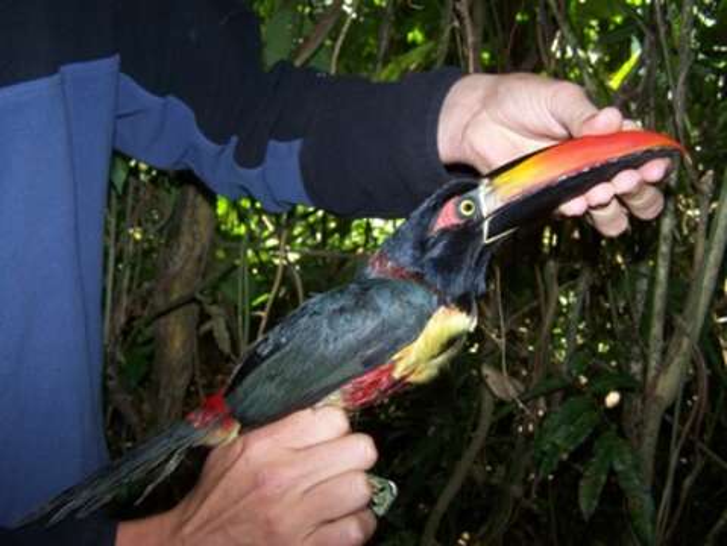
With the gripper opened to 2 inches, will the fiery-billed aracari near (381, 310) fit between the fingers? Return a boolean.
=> False
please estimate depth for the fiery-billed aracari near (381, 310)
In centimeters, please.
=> Approx. 69.1 centimeters
